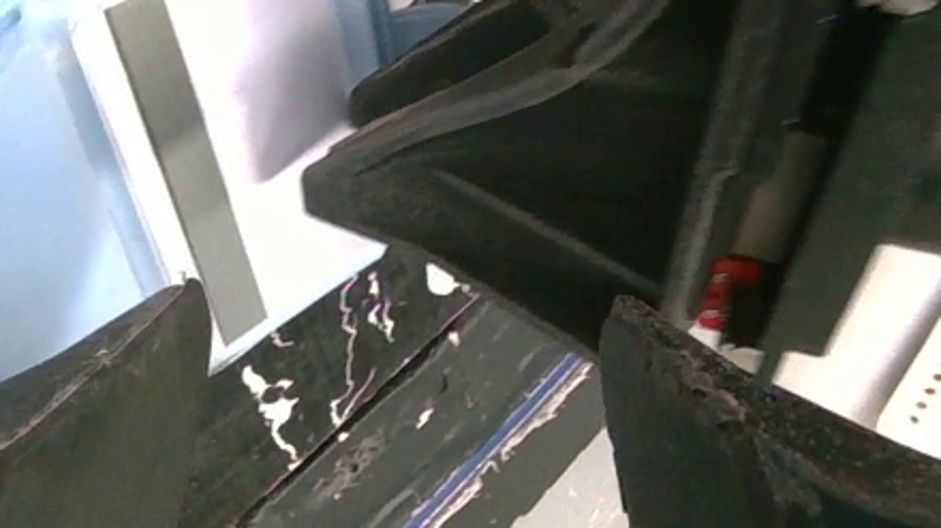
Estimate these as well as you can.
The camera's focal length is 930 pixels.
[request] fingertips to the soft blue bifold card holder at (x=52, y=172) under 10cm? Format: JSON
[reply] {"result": true}
